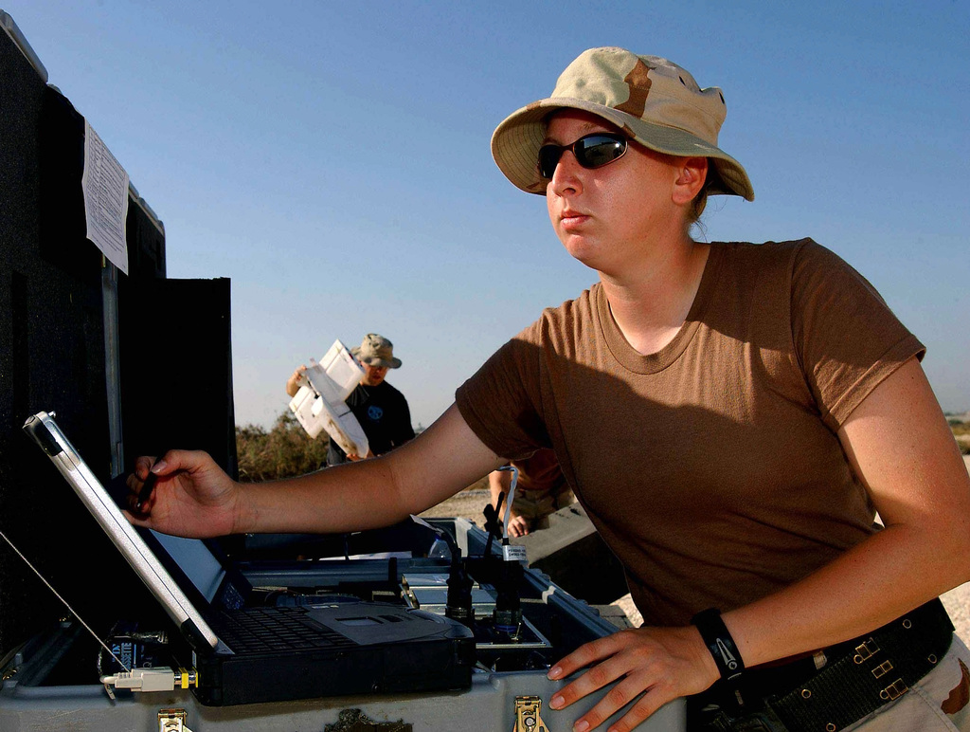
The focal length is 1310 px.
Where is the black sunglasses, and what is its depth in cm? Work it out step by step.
Pixel: (583, 152)
Opposite edges: (538, 161), (629, 143)
Apparent span = sqrt((629 - 538)^2 + (161 - 143)^2) = 93 px
Physical span ≈ 10.3 cm
Depth = focal length * physical span / apparent span = 1310 * 10.3 / 93 = 145.1 cm
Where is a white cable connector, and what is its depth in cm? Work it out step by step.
Pixel: (152, 679)
Opposite edges: (101, 681), (197, 678)
Apparent span = sqrt((197 - 101)^2 + (681 - 678)^2) = 96 px
Physical span ≈ 7.8 cm
Depth = focal length * physical span / apparent span = 1310 * 7.8 / 96 = 106.4 cm
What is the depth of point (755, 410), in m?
1.393
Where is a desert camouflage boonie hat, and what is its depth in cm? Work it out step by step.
Pixel: (628, 108)
Opposite edges: (510, 116), (723, 118)
Apparent span = sqrt((723 - 510)^2 + (118 - 116)^2) = 213 px
Physical span ≈ 24.4 cm
Depth = focal length * physical span / apparent span = 1310 * 24.4 / 213 = 150.1 cm
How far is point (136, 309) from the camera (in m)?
1.740
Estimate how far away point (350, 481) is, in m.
1.601
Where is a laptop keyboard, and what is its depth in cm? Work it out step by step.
Pixel: (275, 631)
Opposite edges: (216, 628), (353, 642)
Apparent span = sqrt((353 - 216)^2 + (642 - 628)^2) = 138 px
Physical span ≈ 12.3 cm
Depth = focal length * physical span / apparent span = 1310 * 12.3 / 138 = 116.8 cm
